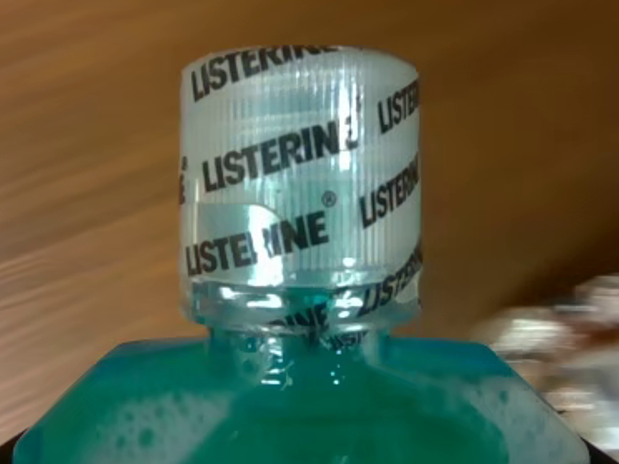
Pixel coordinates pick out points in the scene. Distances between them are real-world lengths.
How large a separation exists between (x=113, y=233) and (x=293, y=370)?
16.0 cm

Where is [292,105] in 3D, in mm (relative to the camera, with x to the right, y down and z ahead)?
(-2, -17, 71)

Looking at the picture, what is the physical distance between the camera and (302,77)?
0.234ft

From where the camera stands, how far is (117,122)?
21.6 centimetres

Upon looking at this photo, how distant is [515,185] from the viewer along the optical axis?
236mm

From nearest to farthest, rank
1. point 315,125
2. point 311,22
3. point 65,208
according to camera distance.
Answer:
point 315,125, point 65,208, point 311,22

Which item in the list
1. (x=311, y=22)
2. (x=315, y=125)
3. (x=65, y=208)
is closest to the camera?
(x=315, y=125)

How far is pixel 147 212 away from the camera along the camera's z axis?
0.214m

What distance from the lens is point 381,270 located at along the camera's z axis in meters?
0.074

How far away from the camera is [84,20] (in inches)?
8.60

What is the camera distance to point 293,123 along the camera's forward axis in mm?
71

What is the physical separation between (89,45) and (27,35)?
0.079ft

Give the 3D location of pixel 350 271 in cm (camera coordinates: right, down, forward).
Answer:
(0.5, 0.5, 7.2)

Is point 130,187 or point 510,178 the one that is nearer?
point 130,187

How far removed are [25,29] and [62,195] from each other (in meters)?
0.070

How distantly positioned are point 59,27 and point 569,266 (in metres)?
0.237

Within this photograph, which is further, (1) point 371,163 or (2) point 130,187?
(2) point 130,187

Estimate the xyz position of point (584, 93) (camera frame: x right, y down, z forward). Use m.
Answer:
(0.125, -0.063, 0.246)

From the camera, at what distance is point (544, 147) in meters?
0.240

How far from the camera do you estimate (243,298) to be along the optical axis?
7.2cm

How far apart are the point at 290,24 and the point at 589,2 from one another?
0.466ft

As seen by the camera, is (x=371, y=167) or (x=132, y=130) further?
(x=132, y=130)

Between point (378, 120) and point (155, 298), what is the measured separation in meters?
0.159
